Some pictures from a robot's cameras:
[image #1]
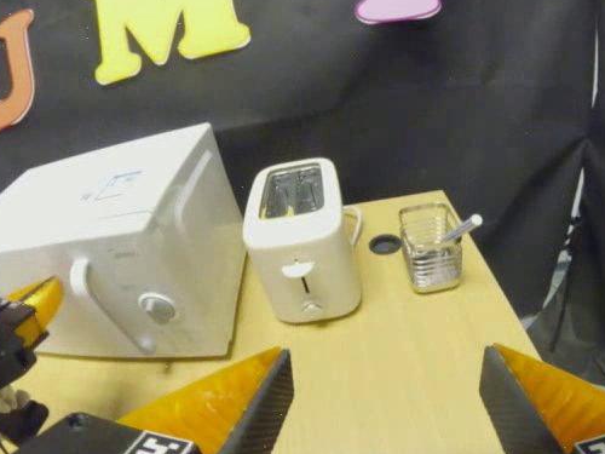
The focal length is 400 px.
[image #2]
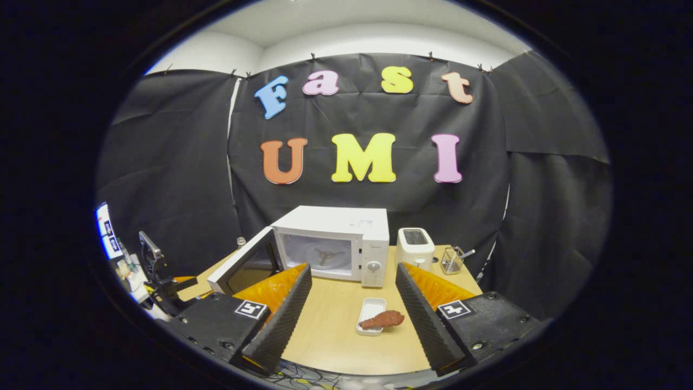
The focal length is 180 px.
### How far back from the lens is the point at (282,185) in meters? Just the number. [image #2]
1.018

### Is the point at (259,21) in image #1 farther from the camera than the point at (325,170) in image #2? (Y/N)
N.

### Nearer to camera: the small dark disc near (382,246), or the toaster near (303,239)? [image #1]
toaster

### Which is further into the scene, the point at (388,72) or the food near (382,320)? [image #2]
point at (388,72)

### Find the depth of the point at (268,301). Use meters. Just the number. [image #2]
0.081

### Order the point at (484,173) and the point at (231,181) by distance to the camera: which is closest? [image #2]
point at (484,173)

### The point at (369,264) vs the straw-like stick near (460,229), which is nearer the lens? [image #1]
straw-like stick near (460,229)

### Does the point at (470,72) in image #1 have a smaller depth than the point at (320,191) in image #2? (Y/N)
Y.

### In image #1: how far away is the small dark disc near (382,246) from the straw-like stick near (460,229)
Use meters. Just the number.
0.218

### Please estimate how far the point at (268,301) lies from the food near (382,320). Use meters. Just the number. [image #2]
0.414

